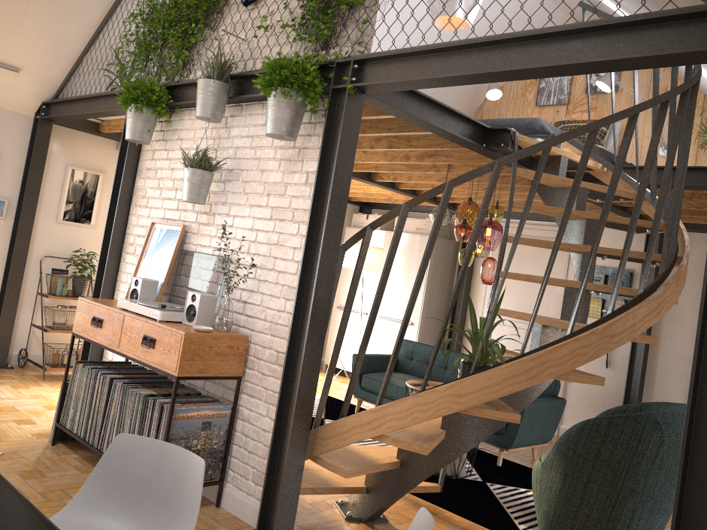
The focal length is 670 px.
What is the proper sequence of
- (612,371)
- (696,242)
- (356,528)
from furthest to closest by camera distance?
(612,371)
(696,242)
(356,528)

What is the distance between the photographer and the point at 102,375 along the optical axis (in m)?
4.04

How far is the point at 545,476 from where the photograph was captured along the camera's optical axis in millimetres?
4072

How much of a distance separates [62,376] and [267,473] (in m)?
3.64

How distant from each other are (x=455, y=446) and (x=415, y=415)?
55cm

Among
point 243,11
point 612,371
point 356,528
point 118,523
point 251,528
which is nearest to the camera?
point 118,523

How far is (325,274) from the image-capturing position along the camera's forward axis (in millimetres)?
3419

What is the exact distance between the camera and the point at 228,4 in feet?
14.2

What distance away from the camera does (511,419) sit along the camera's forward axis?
315 cm

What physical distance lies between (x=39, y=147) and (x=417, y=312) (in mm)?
4577

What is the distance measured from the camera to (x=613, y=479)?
12.3ft

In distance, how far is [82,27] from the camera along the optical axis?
18.4ft

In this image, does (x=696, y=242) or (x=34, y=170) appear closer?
(x=34, y=170)

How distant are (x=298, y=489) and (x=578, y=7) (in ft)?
20.8

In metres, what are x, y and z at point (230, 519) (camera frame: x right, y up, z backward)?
(-0.66, -1.36, -3.64)

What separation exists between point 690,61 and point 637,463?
2.29 m

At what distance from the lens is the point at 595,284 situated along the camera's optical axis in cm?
370

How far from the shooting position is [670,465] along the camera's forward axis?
3.73 meters

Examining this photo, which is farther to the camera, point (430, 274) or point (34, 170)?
point (430, 274)

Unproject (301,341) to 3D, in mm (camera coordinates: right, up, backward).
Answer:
(-267, -396, -3475)

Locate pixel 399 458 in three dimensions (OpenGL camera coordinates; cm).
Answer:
(26, -107, -376)

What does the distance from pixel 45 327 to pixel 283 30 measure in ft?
12.9
